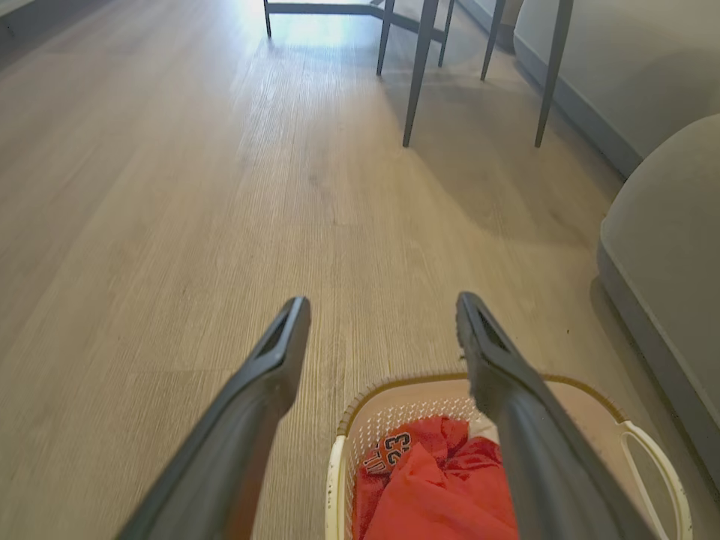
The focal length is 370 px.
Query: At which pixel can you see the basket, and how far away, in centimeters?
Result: (x=365, y=408), 37.1 cm
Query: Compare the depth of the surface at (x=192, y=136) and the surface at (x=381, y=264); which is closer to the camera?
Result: the surface at (x=381, y=264)
